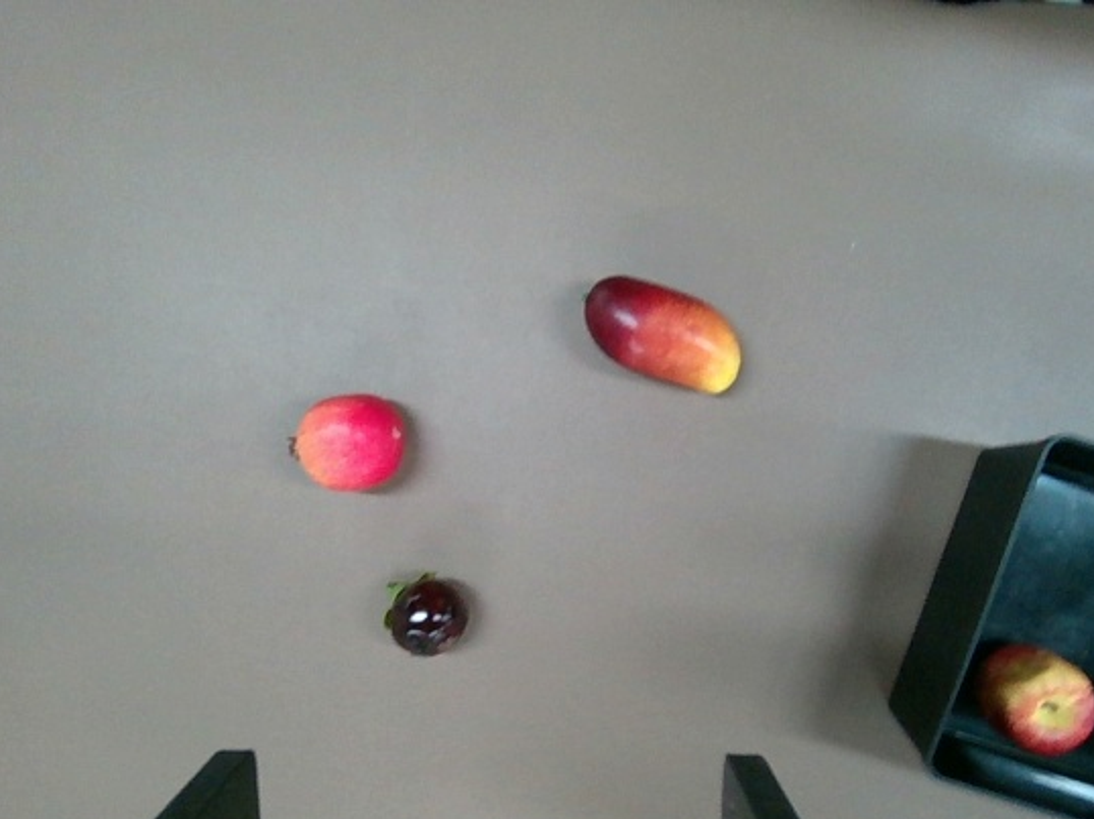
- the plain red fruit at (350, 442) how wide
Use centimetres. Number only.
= 8.3
